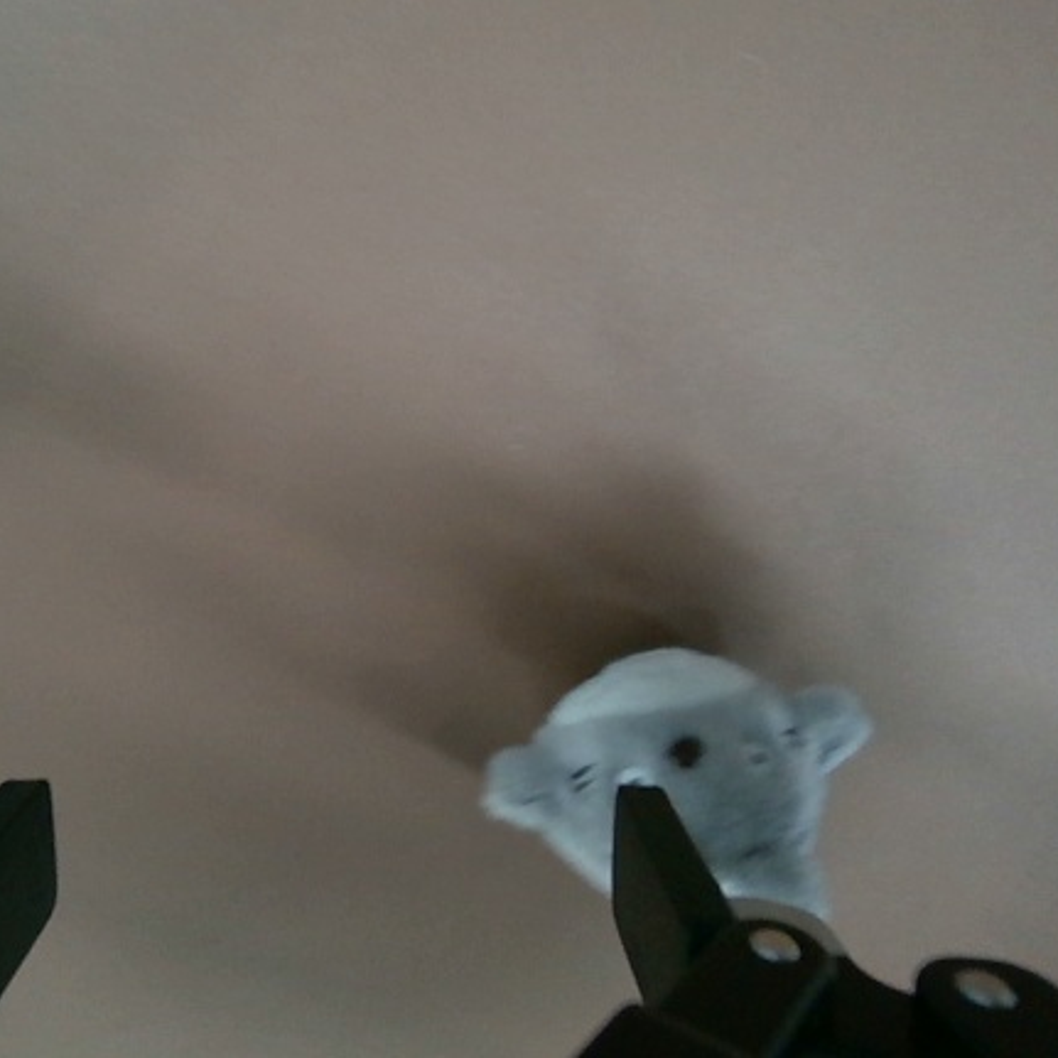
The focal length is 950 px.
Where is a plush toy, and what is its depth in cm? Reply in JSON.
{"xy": [742, 752], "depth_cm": 30.2}
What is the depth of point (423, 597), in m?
0.325
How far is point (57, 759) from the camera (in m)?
0.324
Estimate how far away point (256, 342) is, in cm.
29.6
